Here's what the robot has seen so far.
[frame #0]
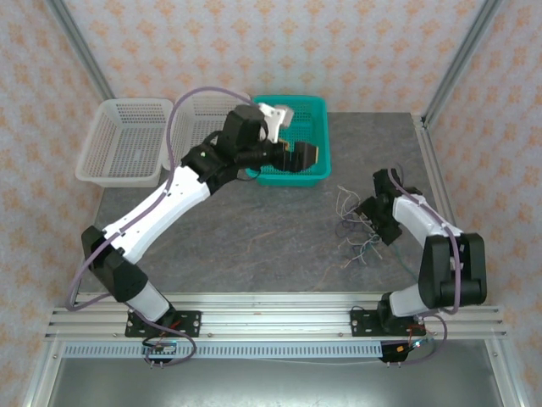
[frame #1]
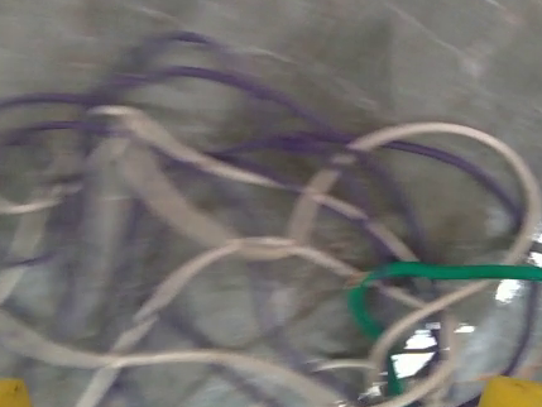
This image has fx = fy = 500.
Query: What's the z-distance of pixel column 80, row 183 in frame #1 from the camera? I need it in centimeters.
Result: 12.3 centimeters.
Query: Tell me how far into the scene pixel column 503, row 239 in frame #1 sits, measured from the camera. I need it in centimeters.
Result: 11.5 centimeters.
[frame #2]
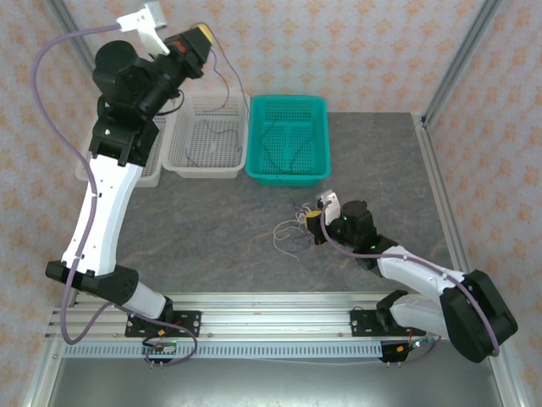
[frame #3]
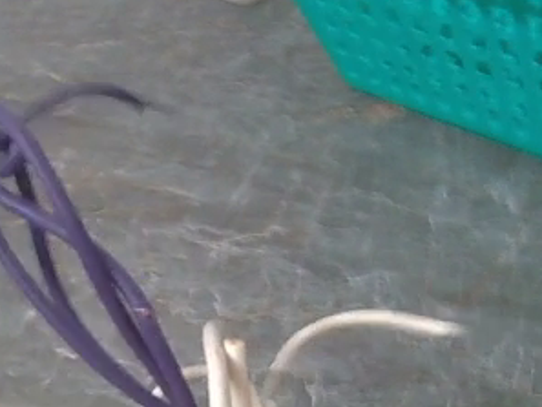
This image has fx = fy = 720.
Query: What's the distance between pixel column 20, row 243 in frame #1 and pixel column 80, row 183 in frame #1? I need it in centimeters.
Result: 2.5 centimeters.
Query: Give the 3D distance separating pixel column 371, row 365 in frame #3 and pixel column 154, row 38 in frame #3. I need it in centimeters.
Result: 22.5 centimeters.
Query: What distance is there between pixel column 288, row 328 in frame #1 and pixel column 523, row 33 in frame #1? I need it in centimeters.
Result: 8.5 centimeters.
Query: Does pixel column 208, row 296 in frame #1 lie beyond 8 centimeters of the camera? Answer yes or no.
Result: Yes.
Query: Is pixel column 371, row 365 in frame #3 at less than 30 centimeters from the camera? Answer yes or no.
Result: Yes.
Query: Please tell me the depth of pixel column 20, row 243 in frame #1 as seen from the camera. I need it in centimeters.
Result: 12.9 centimeters.
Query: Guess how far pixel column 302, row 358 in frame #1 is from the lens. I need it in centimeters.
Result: 12.8 centimeters.
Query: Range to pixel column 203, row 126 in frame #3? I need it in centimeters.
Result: 32.1 centimeters.
